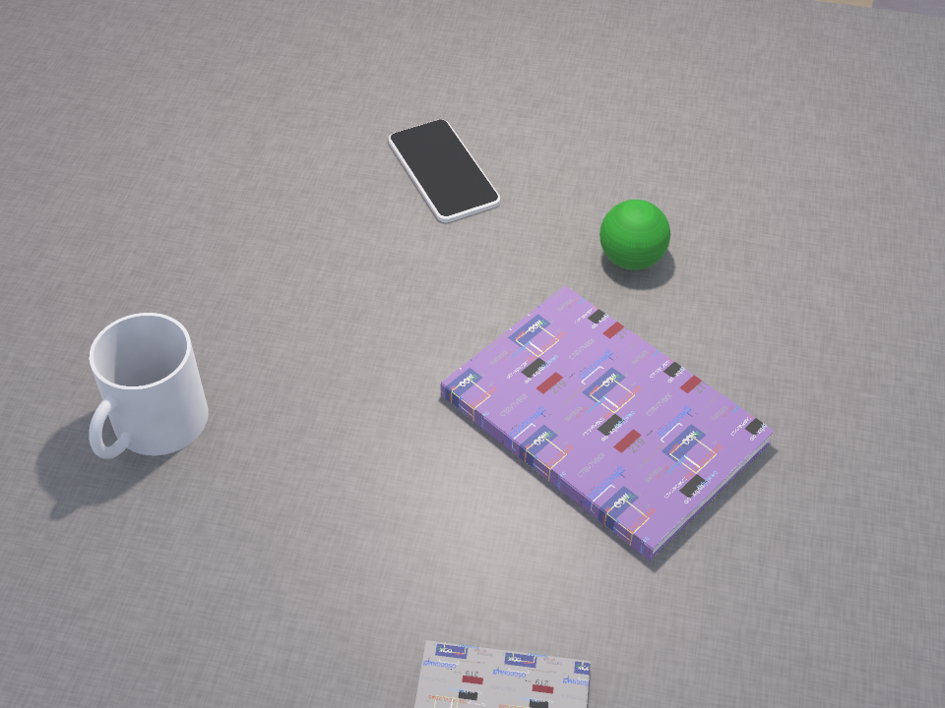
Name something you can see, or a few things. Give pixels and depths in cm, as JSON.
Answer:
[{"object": "ball", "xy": [635, 234], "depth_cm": 116.9}, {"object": "book", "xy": [607, 419], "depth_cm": 108.2}]

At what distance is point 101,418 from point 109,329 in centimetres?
8.2

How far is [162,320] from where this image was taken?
1.059 meters

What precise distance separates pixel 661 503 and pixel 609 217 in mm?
296

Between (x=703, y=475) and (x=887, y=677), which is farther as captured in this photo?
(x=703, y=475)

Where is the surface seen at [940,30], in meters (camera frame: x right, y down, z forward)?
(0.540, -0.373, 1.462)

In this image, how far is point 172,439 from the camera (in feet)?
3.500

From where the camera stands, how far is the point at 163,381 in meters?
1.013

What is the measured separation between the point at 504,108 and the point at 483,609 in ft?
1.978

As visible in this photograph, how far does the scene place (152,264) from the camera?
4.004 feet

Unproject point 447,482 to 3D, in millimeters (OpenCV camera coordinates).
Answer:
(-21, 107, 1061)

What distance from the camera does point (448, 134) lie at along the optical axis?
1331 millimetres

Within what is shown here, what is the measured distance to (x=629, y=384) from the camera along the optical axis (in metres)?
1.106

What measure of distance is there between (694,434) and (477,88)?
51.5 centimetres

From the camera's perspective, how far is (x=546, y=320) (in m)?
1.154

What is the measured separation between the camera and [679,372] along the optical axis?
1115 mm

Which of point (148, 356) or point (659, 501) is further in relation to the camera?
point (148, 356)

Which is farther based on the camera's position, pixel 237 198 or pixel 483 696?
pixel 237 198
